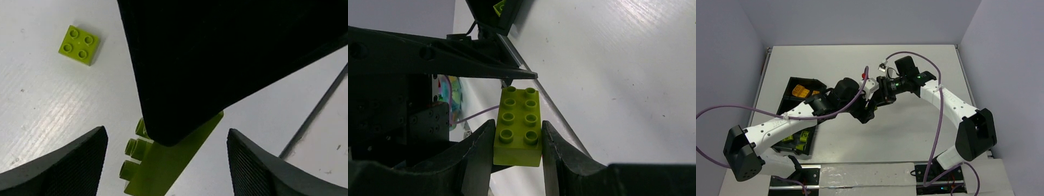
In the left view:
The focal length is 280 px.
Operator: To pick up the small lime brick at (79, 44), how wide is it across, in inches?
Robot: 1.4 inches
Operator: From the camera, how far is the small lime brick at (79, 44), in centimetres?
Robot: 28.7 centimetres
